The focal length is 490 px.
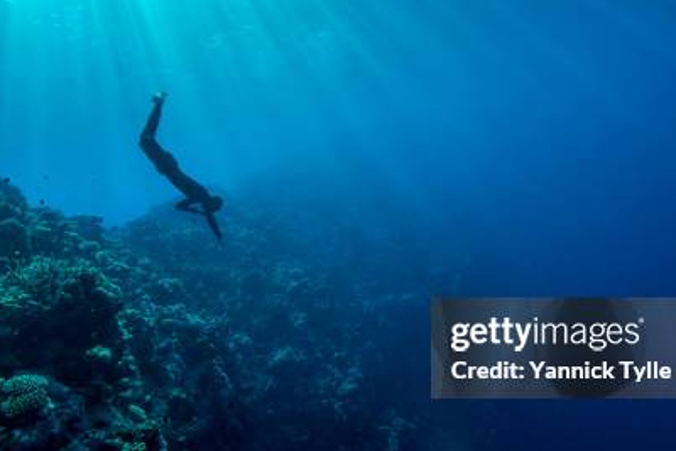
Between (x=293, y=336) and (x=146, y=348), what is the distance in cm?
830

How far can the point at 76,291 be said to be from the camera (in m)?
8.67

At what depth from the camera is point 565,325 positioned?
23.7 ft

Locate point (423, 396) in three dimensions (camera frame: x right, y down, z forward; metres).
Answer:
(3.62, 7.26, 20.60)

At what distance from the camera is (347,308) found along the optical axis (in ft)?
74.9

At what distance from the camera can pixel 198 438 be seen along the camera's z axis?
1188 centimetres

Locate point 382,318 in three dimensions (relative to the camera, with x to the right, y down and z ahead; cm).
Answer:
(208, 434, 2259)

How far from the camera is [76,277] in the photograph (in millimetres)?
8713

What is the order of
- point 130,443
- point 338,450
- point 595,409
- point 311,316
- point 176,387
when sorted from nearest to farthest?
1. point 130,443
2. point 176,387
3. point 338,450
4. point 311,316
5. point 595,409

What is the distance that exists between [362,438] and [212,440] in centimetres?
575

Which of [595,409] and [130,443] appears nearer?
[130,443]

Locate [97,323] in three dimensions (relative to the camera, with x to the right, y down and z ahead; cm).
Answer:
(-439, 180, 889)

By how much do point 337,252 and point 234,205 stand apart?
8.85 m

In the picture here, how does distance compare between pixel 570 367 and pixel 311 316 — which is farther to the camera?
pixel 311 316

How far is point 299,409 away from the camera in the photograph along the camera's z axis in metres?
16.3

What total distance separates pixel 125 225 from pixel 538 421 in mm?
24387

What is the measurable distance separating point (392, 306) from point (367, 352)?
322 centimetres

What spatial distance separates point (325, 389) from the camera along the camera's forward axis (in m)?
17.1

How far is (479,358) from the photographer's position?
7.45 m

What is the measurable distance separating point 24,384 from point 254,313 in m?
13.7

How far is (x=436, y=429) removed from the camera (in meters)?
19.4

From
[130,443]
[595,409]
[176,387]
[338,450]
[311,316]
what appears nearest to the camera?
[130,443]

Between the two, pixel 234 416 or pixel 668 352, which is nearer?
pixel 668 352
